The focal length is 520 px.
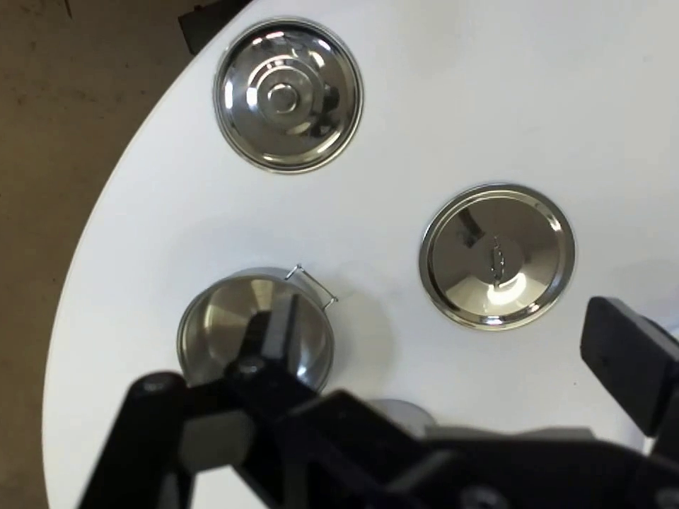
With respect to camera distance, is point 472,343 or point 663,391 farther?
point 472,343

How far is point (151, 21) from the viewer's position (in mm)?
1064

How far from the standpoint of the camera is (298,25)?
317 millimetres

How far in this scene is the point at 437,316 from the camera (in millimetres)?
358

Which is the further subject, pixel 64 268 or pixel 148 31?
pixel 64 268

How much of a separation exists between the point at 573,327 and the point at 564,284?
0.110 feet

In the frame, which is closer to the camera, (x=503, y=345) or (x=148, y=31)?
(x=503, y=345)

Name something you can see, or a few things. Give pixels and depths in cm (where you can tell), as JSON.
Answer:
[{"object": "knobbed lid", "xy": [288, 95], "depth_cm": 32.5}, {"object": "wire-handled lid", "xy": [498, 256]}]

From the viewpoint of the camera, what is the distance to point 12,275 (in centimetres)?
122.7

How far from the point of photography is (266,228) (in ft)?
1.149

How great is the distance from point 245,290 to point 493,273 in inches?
6.58

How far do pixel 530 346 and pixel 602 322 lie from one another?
0.222 m

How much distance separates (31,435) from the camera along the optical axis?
134.6 cm

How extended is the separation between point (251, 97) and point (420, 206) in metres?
0.128

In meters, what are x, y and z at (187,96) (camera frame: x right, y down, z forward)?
(-0.097, -0.101, 0.332)

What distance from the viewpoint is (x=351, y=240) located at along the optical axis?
348 millimetres

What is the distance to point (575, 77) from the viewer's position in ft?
1.036

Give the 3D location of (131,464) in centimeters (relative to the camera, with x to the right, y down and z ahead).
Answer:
(-3.4, 3.5, 8.6)
